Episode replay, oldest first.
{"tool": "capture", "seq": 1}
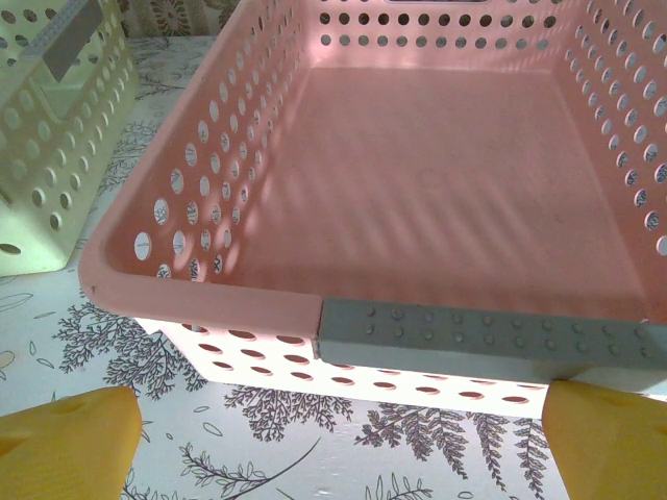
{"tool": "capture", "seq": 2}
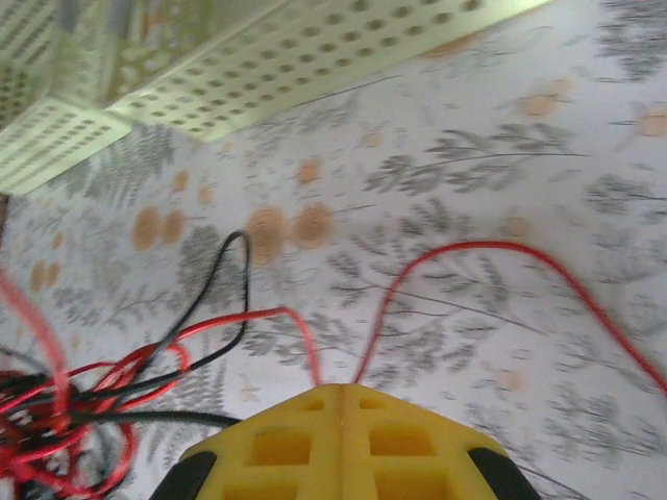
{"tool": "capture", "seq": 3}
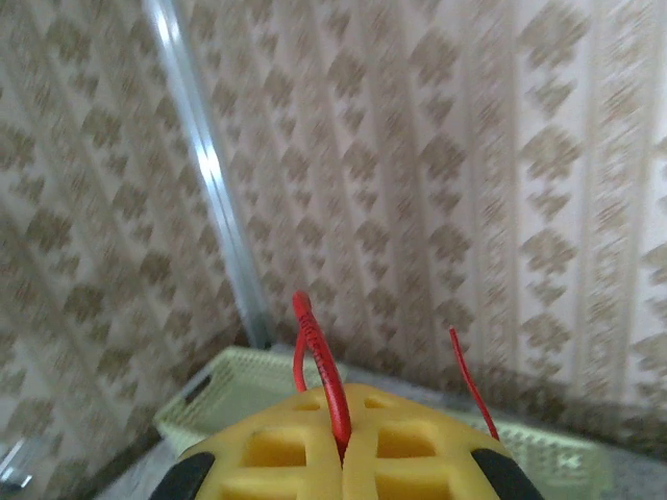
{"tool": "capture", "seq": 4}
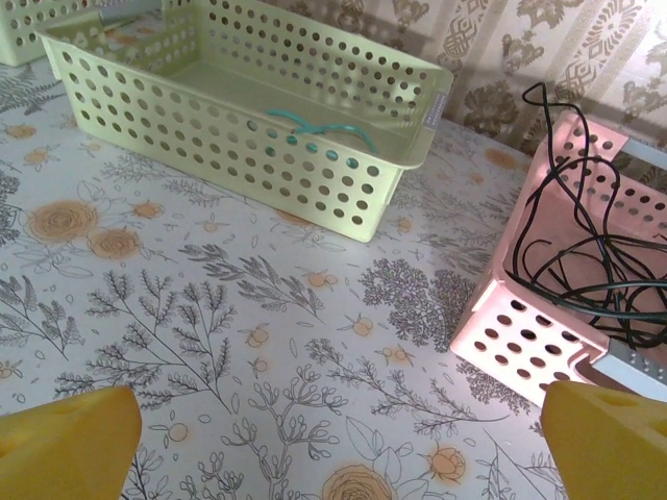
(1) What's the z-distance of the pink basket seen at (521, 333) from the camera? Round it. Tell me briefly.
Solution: The depth is 9 inches.
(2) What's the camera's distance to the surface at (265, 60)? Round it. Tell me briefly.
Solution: Roughly 18 inches.
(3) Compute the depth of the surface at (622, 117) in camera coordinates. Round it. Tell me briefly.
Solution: 18 inches or so.
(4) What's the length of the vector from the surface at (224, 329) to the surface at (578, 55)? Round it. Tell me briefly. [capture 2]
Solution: approx 10 inches
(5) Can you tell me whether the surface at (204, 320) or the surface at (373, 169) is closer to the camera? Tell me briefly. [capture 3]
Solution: It looks like the surface at (373, 169) is nearer.
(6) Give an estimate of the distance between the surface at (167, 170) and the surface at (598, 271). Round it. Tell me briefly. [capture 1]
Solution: It's about 8 inches.
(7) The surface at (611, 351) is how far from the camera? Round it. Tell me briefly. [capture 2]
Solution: That's 6 inches.
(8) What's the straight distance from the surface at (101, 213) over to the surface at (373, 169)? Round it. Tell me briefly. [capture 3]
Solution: ~19 inches
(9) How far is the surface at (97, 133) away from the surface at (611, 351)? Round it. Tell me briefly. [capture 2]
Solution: Roughly 18 inches.
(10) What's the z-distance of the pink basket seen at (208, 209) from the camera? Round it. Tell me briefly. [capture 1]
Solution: I'd say 7 inches.
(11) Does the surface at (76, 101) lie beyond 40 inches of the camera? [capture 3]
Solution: nope
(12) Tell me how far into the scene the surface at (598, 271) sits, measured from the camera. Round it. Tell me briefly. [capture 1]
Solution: 8 inches, roughly.
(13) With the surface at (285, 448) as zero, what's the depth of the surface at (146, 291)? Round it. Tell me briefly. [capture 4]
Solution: Close to 2 inches.
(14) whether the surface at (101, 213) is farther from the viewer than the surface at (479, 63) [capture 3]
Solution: yep
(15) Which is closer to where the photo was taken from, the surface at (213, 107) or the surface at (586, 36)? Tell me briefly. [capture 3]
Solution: Should be the surface at (586, 36).
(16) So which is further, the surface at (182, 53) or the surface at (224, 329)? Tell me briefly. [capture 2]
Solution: The surface at (182, 53) sits farther back.
